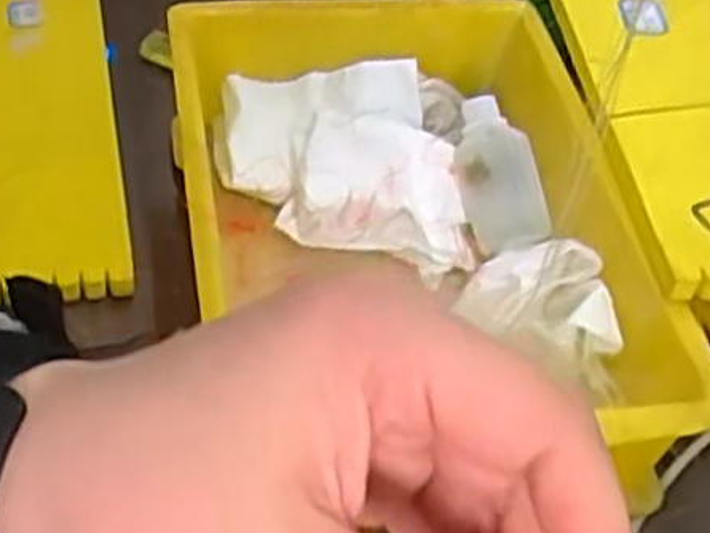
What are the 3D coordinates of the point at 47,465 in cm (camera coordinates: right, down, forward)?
(-6.4, 4.1, 22.6)

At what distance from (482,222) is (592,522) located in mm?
313

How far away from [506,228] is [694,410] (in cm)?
14.4

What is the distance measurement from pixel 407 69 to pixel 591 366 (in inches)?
7.15

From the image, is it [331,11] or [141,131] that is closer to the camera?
[331,11]

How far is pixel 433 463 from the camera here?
0.789ft

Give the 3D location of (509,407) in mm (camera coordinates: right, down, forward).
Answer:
(28, 26, 210)

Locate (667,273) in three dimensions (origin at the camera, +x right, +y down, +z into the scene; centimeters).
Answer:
(11.4, 0.2, 41.5)

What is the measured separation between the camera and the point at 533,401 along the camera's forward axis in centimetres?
20.9

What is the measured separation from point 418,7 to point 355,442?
1.154ft

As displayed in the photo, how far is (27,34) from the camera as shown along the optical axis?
574mm

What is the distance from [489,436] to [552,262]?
0.259m

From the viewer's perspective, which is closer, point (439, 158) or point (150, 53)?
point (439, 158)

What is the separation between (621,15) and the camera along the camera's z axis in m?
0.526

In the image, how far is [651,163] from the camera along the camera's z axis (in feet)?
1.476

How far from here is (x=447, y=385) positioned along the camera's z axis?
0.691 feet

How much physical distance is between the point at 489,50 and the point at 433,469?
0.341 m

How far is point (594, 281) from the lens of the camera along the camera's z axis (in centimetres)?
44.8

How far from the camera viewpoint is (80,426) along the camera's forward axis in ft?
0.742

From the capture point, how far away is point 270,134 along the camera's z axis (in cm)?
50.6
